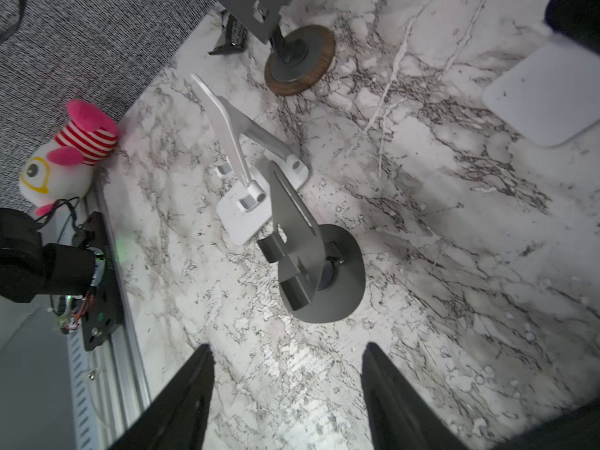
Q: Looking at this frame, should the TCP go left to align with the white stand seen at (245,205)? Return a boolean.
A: True
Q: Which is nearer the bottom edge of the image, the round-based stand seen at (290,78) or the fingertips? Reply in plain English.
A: The fingertips are closer to the bottom edge than the round-based stand seen at (290,78).
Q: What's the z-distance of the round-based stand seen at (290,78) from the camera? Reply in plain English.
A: I'd say 30.4 cm.
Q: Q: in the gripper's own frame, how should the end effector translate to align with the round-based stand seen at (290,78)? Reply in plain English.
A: 0.9 cm right and 8.9 cm up.
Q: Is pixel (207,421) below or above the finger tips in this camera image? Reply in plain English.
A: Pixel (207,421) appears below the finger tips in the camera image.
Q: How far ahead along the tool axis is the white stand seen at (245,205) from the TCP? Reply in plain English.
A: The white stand seen at (245,205) is 15.5 cm ahead.
